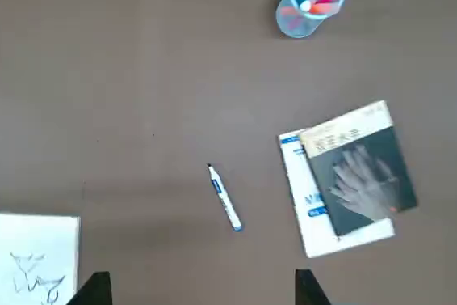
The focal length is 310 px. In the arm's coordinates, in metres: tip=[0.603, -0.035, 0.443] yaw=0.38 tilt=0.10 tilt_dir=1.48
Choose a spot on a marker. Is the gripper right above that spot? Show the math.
Marker: pixel (215, 179)
Going straight down, the gripper lands at: (208, 185)
Gap right in the image: about 0.013 m
Gap up in the image: about 0.012 m
Image right, in the arm's axes = (cos(yaw), sin(yaw)) = (cos(0.38), sin(0.38)) = (0.929, 0.371)
Image up, in the arm's axes = (-sin(yaw), cos(yaw)) = (-0.371, 0.929)
Move = gap right * image right + gap up * image up = 0.013 * (0.929, 0.371) + 0.012 * (-0.371, 0.929) = (0.008, 0.016) m
Target = tip + move = (0.603, -0.035) + (0.008, 0.016) = (0.611, -0.019) m
Length of the move = sqrt(0.008^2 + 0.016^2) = 0.018 m
Lined up (within 0.02 m)? 0.018 < 0.02, so yes
